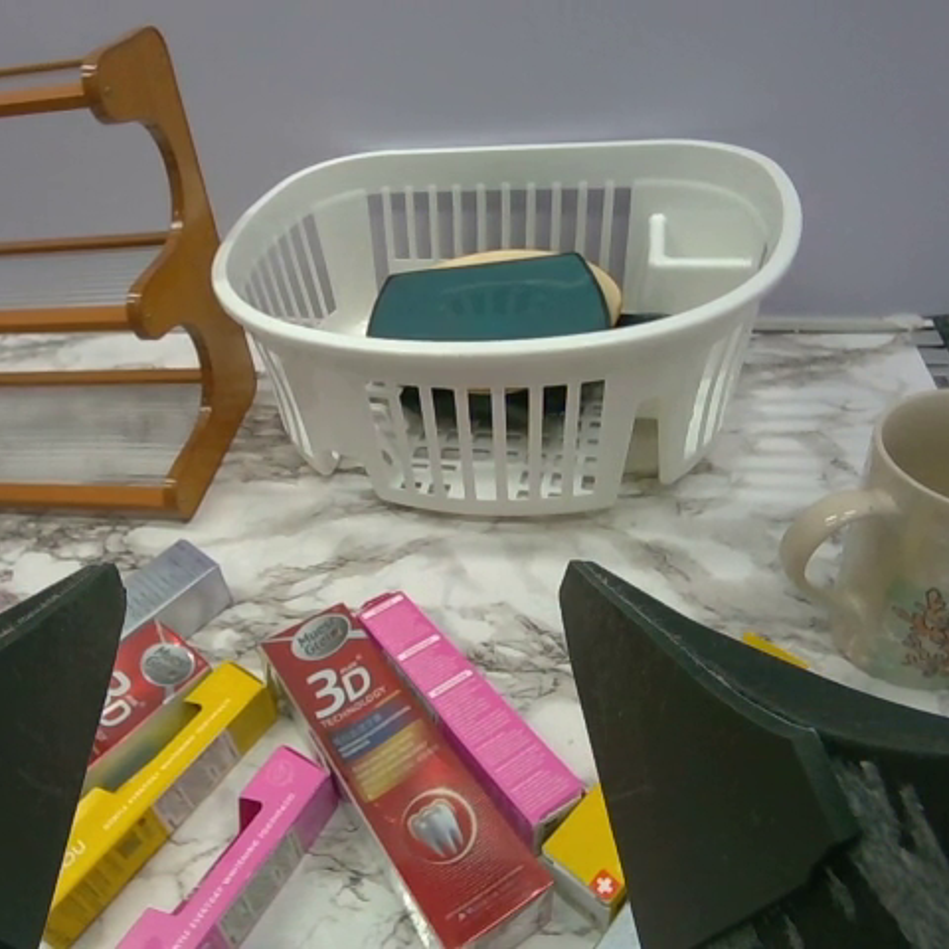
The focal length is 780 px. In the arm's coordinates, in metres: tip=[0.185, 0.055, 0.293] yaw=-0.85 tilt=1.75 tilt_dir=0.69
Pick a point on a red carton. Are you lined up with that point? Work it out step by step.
Red carton: pixel (479, 894)
Where the gripper would land if lowered straight down: below the image
Error right in the image ≈ 0.018 m
Error up in the image ≈ 0.037 m
Image right, in the arm's axes = (cos(yaw), sin(yaw)) = (cos(-0.85), sin(-0.85)) = (0.660, -0.751)
Image up, in the arm's axes = (-sin(yaw), cos(yaw)) = (0.751, 0.660)
Move = error right · image right + error up · image up = 0.018 · (0.660, -0.751) + 0.037 · (0.751, 0.660) = (0.040, 0.011) m
New position = tip + move = (0.185, 0.055) + (0.040, 0.011) = (0.225, 0.066) m
Distance to move = √(0.040² + 0.011²) = 0.041 m
Lined up (within 0.02 m)? 0.041 ≥ 0.02, so no
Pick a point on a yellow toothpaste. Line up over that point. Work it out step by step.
Yellow toothpaste: pixel (123, 825)
Where the gripper would land if lowered straight down: below the image
Error right in the image ≈ -0.153 m
Error up in the image ≈ 0.084 m
Image right, in the arm's axes = (cos(yaw), sin(yaw)) = (cos(-0.85), sin(-0.85)) = (0.660, -0.751)
Image up, in the arm's axes = (-sin(yaw), cos(yaw)) = (0.751, 0.660)
Move = error right · image right + error up · image up = -0.153 · (0.660, -0.751) + 0.084 · (0.751, 0.660) = (-0.038, 0.170) m
New position = tip + move = (0.185, 0.055) + (-0.038, 0.170) = (0.147, 0.225) m
Distance to move = √((-0.038)² + 0.170²) = 0.174 m
Lined up already (within 0.02 m)? 0.174 ≥ 0.02, so no
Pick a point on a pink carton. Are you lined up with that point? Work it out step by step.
Pink carton: pixel (528, 781)
Where the gripper would land if lowered straight down: below the image
Error right in the image ≈ 0.047 m
Error up in the image ≈ 0.089 m
Image right, in the arm's axes = (cos(yaw), sin(yaw)) = (cos(-0.85), sin(-0.85)) = (0.660, -0.751)
Image up, in the arm's axes = (-sin(yaw), cos(yaw)) = (0.751, 0.660)
Move = error right · image right + error up · image up = 0.047 · (0.660, -0.751) + 0.089 · (0.751, 0.660) = (0.098, 0.023) m
New position = tip + move = (0.185, 0.055) + (0.098, 0.023) = (0.283, 0.078) m
Distance to move = √(0.098² + 0.023²) = 0.101 m
Lined up (within 0.02 m)? 0.101 ≥ 0.02, so no
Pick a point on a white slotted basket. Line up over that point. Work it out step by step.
White slotted basket: pixel (518, 426)
Where the gripper would land if lowered straight down: below the image
Error right in the image ≈ 0.076 m
Error up in the image ≈ 0.300 m
Image right, in the arm's axes = (cos(yaw), sin(yaw)) = (cos(-0.85), sin(-0.85)) = (0.660, -0.751)
Image up, in the arm's axes = (-sin(yaw), cos(yaw)) = (0.751, 0.660)
Move = error right · image right + error up · image up = 0.076 · (0.660, -0.751) + 0.300 · (0.751, 0.660) = (0.275, 0.141) m
New position = tip + move = (0.185, 0.055) + (0.275, 0.141) = (0.460, 0.196) m
Distance to move = √(0.275² + 0.141²) = 0.309 m
Lined up already (within 0.02 m)? 0.309 ≥ 0.02, so no
